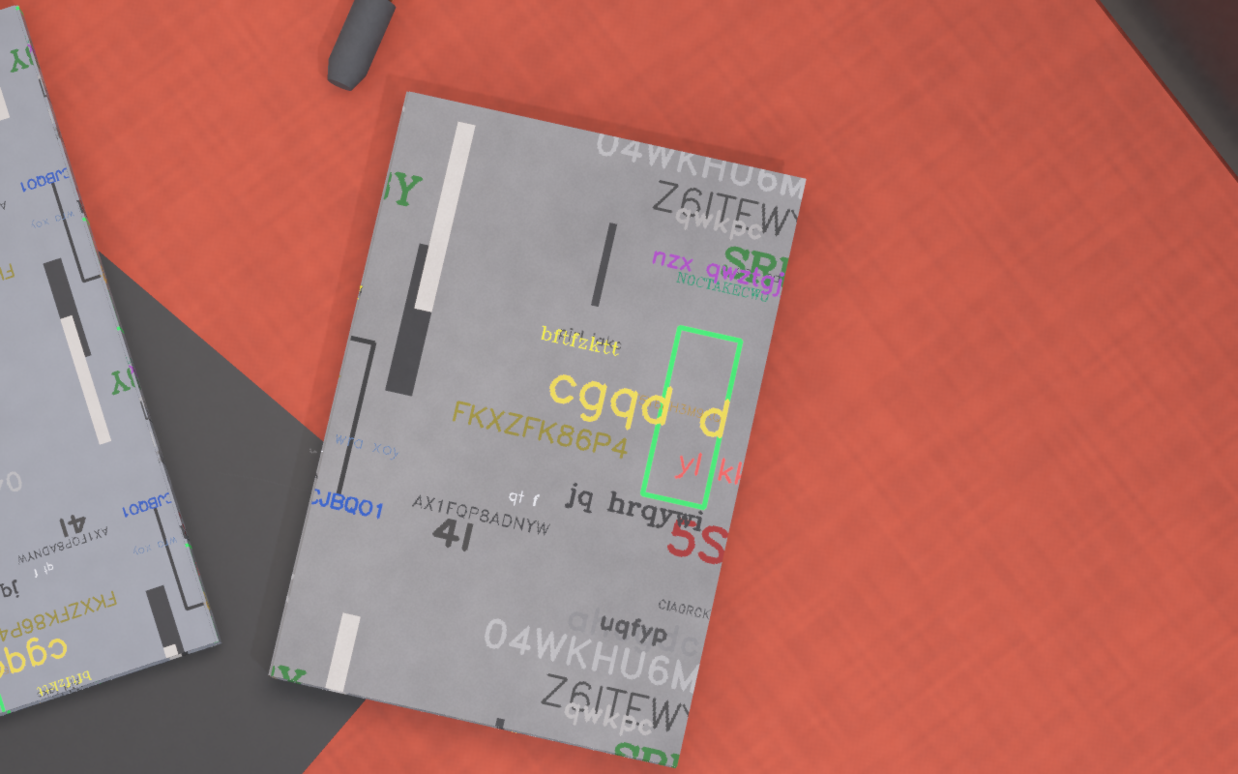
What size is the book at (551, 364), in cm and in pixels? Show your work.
Actual span ≈ 21.3 cm
Opposite edges: (472, 722), (602, 134)
Span in pixels = √((602 − 472)² + (722 − 134)²) = 602 px
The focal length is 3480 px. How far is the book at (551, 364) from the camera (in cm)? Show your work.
Depth = focal length × actual span / span in pixels = 3480 × 21.3 / 602 = 123.1 cm
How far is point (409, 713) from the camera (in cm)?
122.8
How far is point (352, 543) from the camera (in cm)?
121.8
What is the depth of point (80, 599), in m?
1.220
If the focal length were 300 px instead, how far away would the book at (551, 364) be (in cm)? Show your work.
Depth = focal length × actual span / span in pixels = 300 × 21.3 / 602 = 10.6 cm
